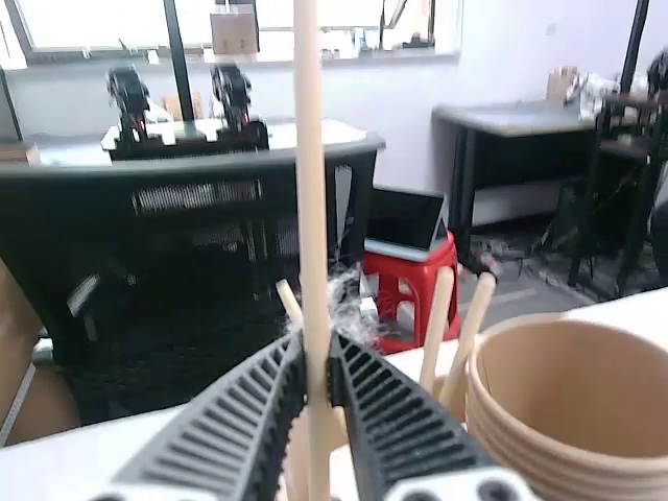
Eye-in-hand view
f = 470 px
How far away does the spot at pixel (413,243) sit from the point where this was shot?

4.5 ft

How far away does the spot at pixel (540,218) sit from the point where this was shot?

8.4 ft

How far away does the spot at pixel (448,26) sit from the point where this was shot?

6.7 ft

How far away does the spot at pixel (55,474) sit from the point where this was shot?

1.2 ft

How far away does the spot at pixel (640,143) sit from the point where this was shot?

5.2 ft

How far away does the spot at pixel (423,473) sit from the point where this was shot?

0.3 ft

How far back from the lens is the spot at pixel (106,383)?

2.1 ft

